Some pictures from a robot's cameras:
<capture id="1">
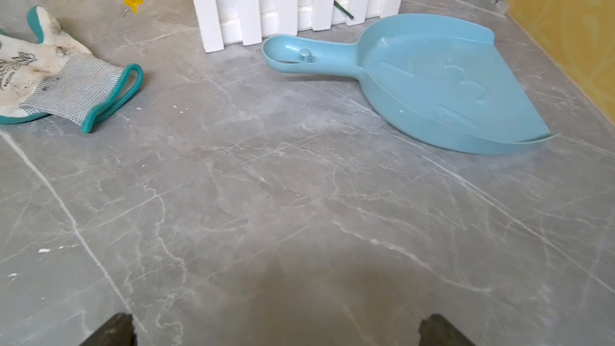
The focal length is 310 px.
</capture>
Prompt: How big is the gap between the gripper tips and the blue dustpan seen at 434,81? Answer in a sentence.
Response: From the fingertips, the distance to the blue dustpan seen at 434,81 comes to 234 millimeters.

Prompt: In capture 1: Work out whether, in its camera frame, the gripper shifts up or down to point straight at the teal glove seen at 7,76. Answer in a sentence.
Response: In the wrist camera image, pointing straight at the teal glove seen at 7,76 requires the gripper to move up.

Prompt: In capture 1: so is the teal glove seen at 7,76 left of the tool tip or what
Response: yes

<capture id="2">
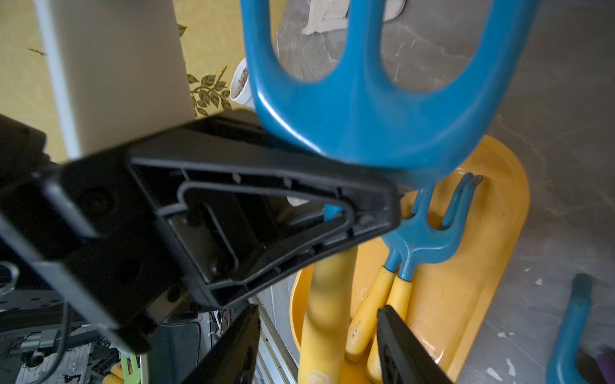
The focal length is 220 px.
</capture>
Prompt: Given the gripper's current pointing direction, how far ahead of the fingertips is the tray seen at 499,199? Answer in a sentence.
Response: Along where the gripper points, the separation between its tips and the tray seen at 499,199 is 109 millimeters.

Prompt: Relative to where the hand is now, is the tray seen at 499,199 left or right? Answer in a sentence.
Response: Relative to the gripper, the tray seen at 499,199 is on the right.

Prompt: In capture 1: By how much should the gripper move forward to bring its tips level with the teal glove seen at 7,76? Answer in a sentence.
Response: Depth-wise, along the approach, the teal glove seen at 7,76 lies in front of the fingers by 191 millimeters.

